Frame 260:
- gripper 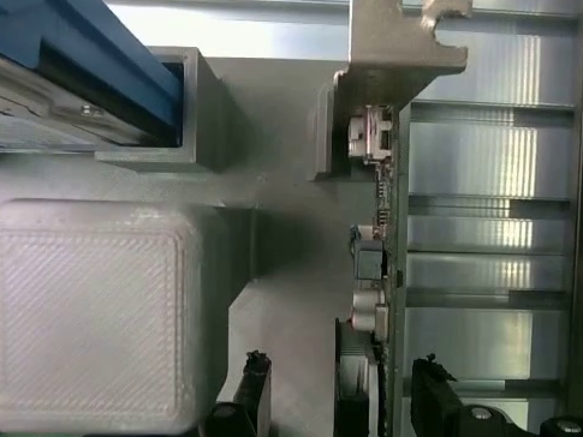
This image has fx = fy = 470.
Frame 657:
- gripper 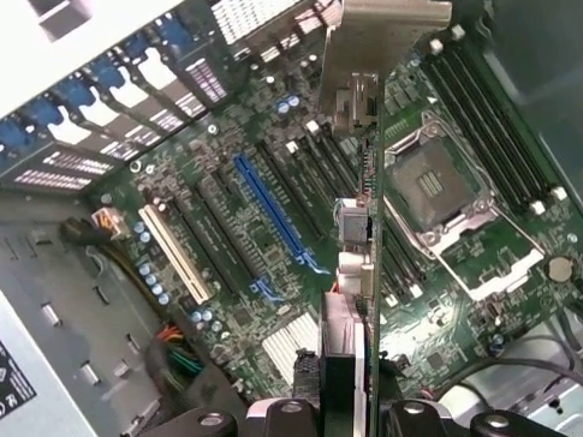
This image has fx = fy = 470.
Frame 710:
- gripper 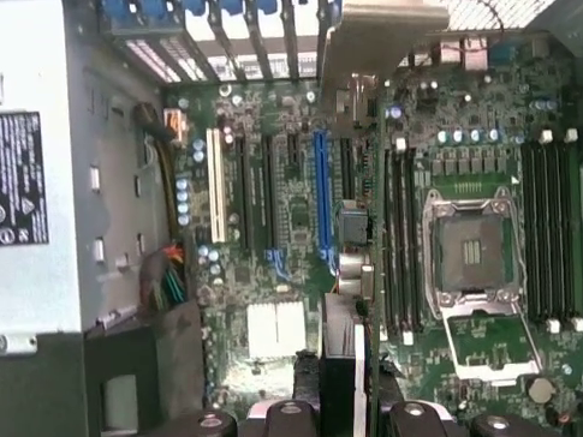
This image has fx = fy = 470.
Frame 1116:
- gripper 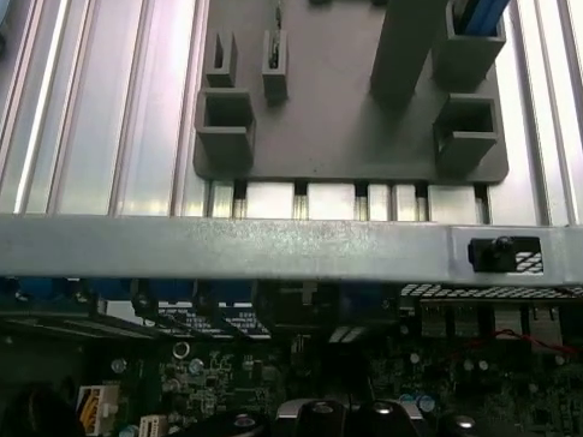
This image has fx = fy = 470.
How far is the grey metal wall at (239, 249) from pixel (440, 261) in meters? 0.052m
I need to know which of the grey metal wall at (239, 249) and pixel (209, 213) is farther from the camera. Pixel (209, 213)
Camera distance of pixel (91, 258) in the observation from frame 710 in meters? 0.250m
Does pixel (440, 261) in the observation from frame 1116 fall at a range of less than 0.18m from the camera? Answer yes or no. Yes
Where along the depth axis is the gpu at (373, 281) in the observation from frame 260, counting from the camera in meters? 0.127m
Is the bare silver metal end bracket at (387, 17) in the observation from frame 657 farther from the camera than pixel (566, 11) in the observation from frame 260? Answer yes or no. No
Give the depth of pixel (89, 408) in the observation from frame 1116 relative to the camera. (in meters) 0.226m
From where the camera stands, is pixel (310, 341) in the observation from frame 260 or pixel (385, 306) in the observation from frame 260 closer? Pixel (385, 306) in the observation from frame 260
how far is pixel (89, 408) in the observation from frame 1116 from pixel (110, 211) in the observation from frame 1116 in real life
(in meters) 0.128m
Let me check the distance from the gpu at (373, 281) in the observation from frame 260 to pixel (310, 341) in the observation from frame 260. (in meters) 0.079m
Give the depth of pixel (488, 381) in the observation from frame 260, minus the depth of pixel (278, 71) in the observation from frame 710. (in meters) -0.154m
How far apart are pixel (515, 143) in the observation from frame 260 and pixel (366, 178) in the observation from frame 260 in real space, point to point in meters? 0.068m
